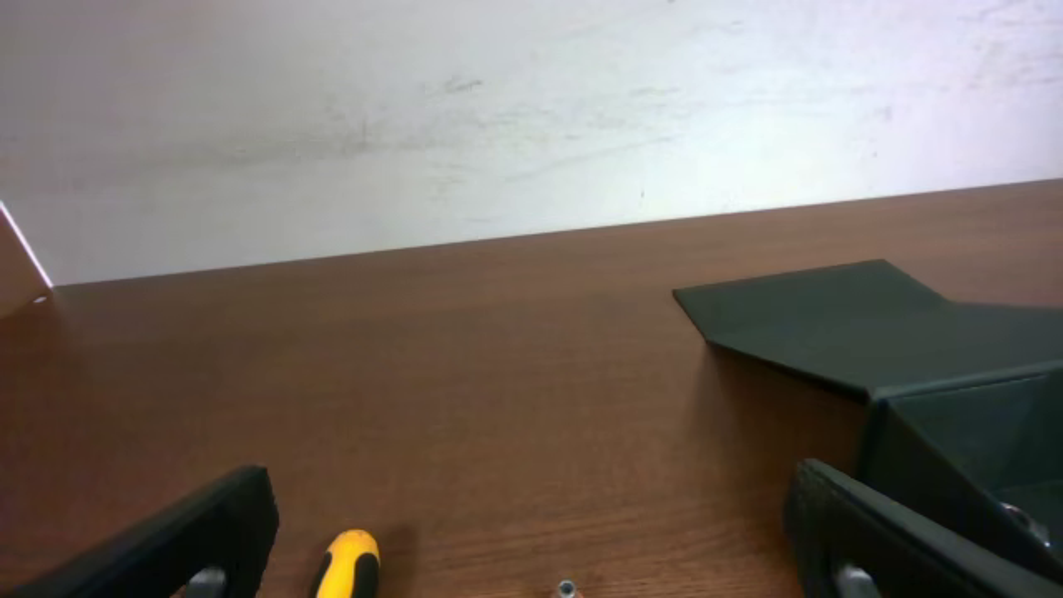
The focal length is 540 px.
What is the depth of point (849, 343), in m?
0.37
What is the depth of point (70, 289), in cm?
61.4
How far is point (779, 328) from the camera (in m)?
0.43
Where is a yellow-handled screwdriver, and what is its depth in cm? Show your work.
Location: (349, 573)
Edges: (323, 563), (379, 563)
Size in the image = 379 − 323 = 56 px
Actual size ≈ 2.5 cm
Depth = focal length × actual size / size in the image = 540 × 2.5 / 56 = 24.1 cm
